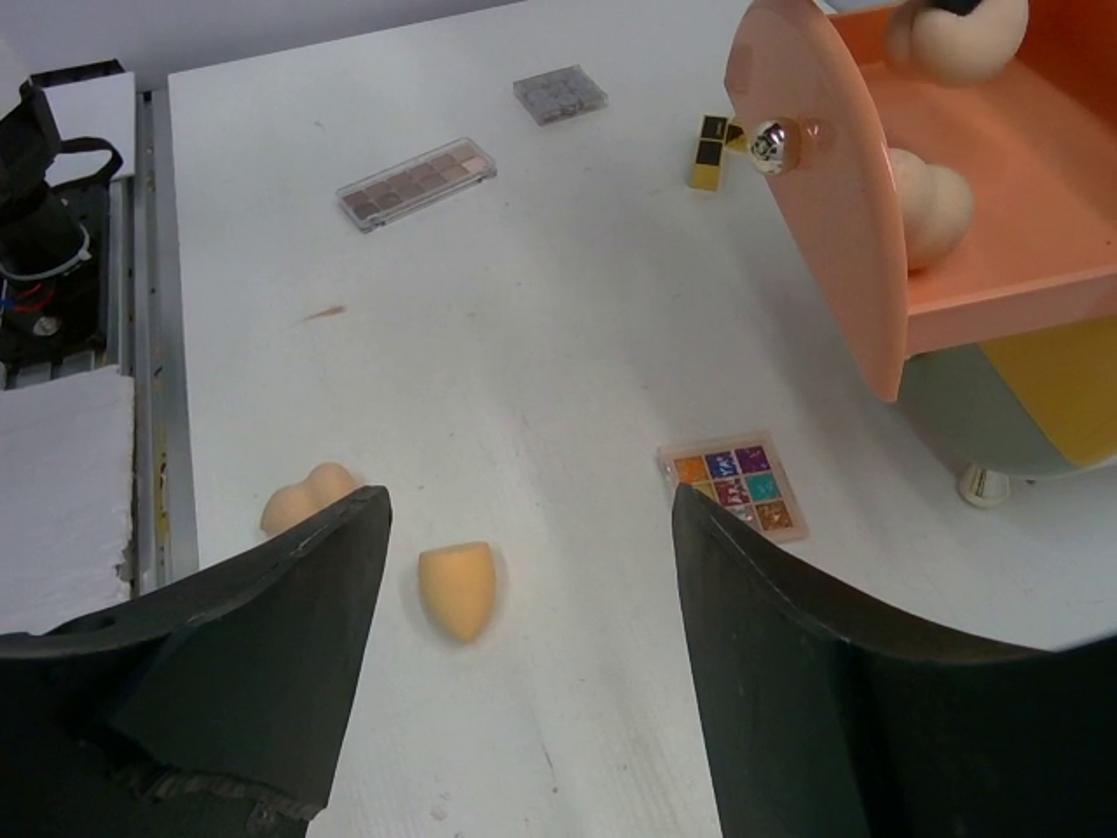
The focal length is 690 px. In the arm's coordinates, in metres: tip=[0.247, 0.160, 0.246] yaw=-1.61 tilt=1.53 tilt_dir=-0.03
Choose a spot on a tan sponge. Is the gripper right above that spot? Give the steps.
Tan sponge: pixel (306, 498)
Where the gripper would land: (547, 743)
Error right in the picture ~ -0.136 m
Error up in the picture ~ 0.118 m
Picture right, in the arm's axes = (cos(yaw), sin(yaw)) = (cos(-1.61), sin(-1.61)) = (-0.039, -0.999)
Picture up, in the arm's axes = (-sin(yaw), cos(yaw)) = (0.999, -0.039)
Move = error right * picture right + error up * picture up = -0.136 * (-0.039, -0.999) + 0.118 * (0.999, -0.039) = (0.123, 0.131) m
Goal = tip + move = (0.247, 0.160) + (0.123, 0.131) = (0.370, 0.291) m
Length of the move = sqrt(0.123**2 + 0.131**2) = 0.180 m
Lined up (within 0.02 m)? 0.180 >= 0.02, so no
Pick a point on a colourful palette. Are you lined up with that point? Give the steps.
Colourful palette: pixel (737, 484)
Where the gripper would land: (547, 743)
Error right in the picture ~ 0.111 m
Error up in the picture ~ 0.141 m
Picture right, in the arm's axes = (cos(yaw), sin(yaw)) = (cos(-1.61), sin(-1.61)) = (-0.039, -0.999)
Picture up, in the arm's axes = (-sin(yaw), cos(yaw)) = (0.999, -0.039)
Move = error right * picture right + error up * picture up = 0.111 * (-0.039, -0.999) + 0.141 * (0.999, -0.039) = (0.137, -0.116) m
Goal = tip + move = (0.247, 0.160) + (0.137, -0.116) = (0.384, 0.044) m
Length of the move = sqrt(0.137**2 + (-0.116)**2) = 0.180 m
Lined up (within 0.02 m)? 0.180 >= 0.02, so no
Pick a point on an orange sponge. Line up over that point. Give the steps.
Orange sponge: pixel (458, 592)
Where the gripper would land: (547, 743)
Error right in the picture ~ -0.046 m
Error up in the picture ~ 0.063 m
Picture right, in the arm's axes = (cos(yaw), sin(yaw)) = (cos(-1.61), sin(-1.61)) = (-0.039, -0.999)
Picture up, in the arm's axes = (-sin(yaw), cos(yaw)) = (0.999, -0.039)
Move = error right * picture right + error up * picture up = -0.046 * (-0.039, -0.999) + 0.063 * (0.999, -0.039) = (0.065, 0.043) m
Goal = tip + move = (0.247, 0.160) + (0.065, 0.043) = (0.312, 0.203) m
Length of the move = sqrt(0.065**2 + 0.043**2) = 0.078 m
Lined up already (within 0.02 m)? 0.078 >= 0.02, so no
